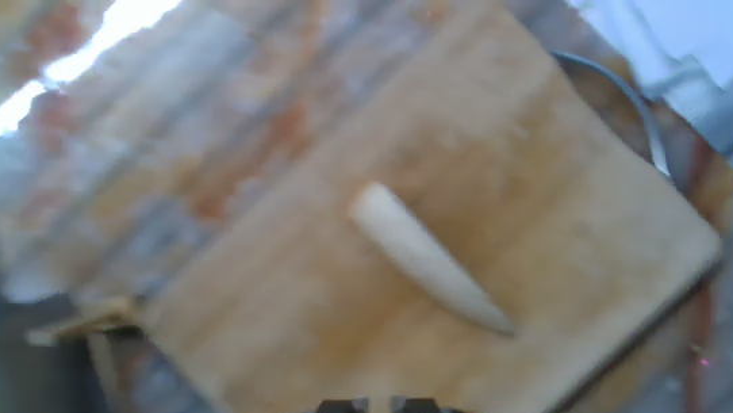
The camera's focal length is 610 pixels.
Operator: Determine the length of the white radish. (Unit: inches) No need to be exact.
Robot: approx. 5 in
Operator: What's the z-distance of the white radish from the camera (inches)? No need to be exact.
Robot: approx. 17 in
